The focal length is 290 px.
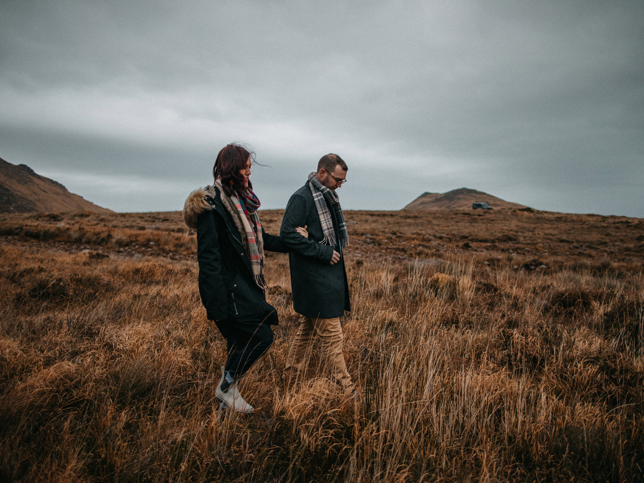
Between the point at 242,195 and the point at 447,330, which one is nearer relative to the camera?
the point at 242,195

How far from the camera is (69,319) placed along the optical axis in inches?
135

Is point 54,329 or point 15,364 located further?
point 54,329

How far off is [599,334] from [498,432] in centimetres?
283

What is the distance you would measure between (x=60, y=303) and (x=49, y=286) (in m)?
0.45

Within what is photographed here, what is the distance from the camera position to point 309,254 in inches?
86.3

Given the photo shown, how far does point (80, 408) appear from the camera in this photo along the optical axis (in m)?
2.01

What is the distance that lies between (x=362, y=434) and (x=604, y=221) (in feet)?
125

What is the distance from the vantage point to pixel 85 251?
10.4m

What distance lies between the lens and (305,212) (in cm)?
234

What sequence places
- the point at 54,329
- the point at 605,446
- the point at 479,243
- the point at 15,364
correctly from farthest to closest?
the point at 479,243
the point at 54,329
the point at 15,364
the point at 605,446

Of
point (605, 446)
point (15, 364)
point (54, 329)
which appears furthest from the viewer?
point (54, 329)

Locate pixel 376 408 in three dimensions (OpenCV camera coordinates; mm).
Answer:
(391, 1190, 2044)

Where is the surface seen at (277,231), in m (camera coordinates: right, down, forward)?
(-2.71, -0.63, 17.67)

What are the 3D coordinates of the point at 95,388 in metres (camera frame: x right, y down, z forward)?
(-1.69, 1.10, 2.19)

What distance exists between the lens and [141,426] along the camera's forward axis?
182 centimetres

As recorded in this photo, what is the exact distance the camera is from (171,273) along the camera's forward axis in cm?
651

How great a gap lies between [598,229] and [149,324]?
30304 millimetres

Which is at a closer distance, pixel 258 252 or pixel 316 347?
pixel 258 252

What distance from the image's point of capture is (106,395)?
2.09 meters

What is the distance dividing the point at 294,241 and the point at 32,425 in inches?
76.3

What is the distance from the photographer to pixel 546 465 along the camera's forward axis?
161 centimetres

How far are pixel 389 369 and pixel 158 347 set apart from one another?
2.25 m
